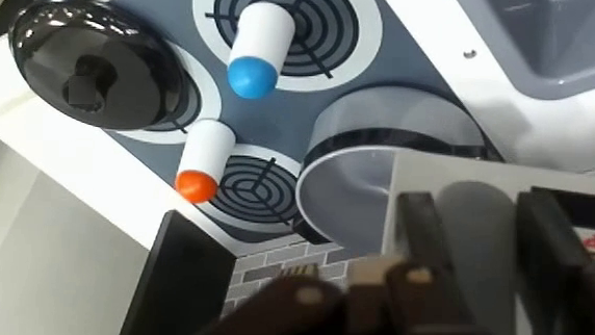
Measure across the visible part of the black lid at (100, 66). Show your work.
Physical span ≈ 11.9 cm
Edges: (13, 26), (179, 102)
Span in pixels = √((179 - 13)² + (102 - 26)²) = 183 px
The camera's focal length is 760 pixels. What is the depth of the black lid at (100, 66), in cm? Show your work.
Distance = focal length · physical span / span in pixels = 760 · 11.9 / 183 = 49.4 cm
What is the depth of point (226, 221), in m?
0.660
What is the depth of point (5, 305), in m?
0.830
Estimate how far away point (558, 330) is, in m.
0.143
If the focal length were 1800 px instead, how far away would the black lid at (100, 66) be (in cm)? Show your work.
Distance = focal length · physical span / span in pixels = 1800 · 11.9 / 183 = 117.0 cm
